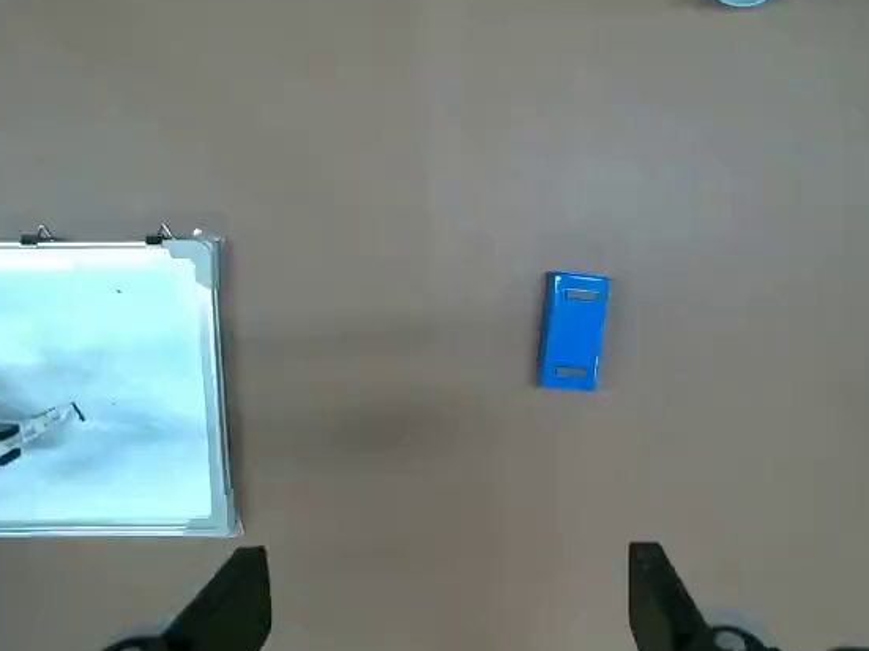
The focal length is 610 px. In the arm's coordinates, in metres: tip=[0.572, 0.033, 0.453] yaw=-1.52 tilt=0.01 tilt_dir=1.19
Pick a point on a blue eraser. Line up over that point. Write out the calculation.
Blue eraser: pixel (574, 295)
Going straight down, the gripper lands at: (485, 338)
Error right in the picture ≈ 0.082 m
Error up in the picture ≈ 0.044 m
Picture right, in the arm's axes = (cos(yaw), sin(yaw)) = (cos(-1.52), sin(-1.52)) = (0.051, -0.999)
Picture up, in the arm's axes = (-sin(yaw), cos(yaw)) = (0.999, 0.051)
Move = error right × picture right + error up × picture up = 0.082 × (0.051, -0.999) + 0.044 × (0.999, 0.051) = (0.048, -0.080) m
New position = tip + move = (0.572, 0.033) + (0.048, -0.080) = (0.620, -0.047) m
Length of the move = √(0.048² + (-0.080)²) = 0.093 m
Lined up already (within 0.02 m)? 0.093 ≥ 0.02, so no
